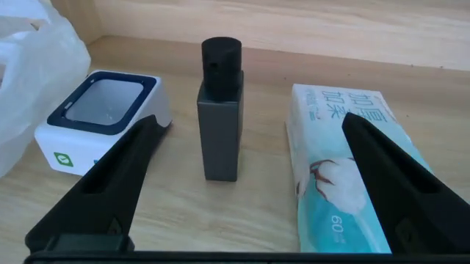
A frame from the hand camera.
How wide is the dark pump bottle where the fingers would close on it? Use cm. 3.3
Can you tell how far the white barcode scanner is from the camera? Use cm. 25.3
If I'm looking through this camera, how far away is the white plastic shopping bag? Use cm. 22.8
